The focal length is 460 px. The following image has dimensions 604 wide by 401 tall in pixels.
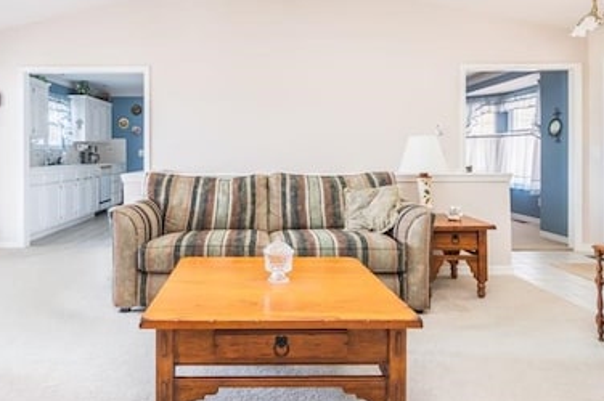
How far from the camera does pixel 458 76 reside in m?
5.02

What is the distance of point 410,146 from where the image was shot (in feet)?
12.1

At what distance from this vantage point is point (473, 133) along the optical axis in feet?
29.8

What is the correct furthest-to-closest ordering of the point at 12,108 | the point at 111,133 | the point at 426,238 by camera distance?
the point at 111,133
the point at 12,108
the point at 426,238

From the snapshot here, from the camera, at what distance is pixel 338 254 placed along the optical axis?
9.76 ft

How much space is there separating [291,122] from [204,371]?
129 inches

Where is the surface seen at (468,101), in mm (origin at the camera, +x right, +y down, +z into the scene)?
(3228, -1974, 9294)

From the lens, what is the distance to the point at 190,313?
1.61 m

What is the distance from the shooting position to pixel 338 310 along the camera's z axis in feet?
5.62

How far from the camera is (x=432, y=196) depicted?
4042mm

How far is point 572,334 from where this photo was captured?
9.21ft

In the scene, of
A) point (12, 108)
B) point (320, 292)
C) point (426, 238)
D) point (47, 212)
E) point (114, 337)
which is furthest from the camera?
point (47, 212)

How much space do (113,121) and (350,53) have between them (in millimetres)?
5819

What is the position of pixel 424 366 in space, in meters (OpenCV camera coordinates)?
(0.56, 0.77, 2.30)

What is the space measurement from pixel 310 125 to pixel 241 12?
1.45 m

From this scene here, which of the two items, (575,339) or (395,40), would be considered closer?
(575,339)

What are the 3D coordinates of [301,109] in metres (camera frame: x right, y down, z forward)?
(-0.02, -1.00, 4.96)

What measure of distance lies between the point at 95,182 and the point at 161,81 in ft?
10.9

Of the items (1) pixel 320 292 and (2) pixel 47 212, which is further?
(2) pixel 47 212

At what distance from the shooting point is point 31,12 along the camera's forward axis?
170 inches

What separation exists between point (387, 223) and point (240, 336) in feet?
5.83

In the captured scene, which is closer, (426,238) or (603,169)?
(426,238)

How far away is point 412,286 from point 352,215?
0.64 m
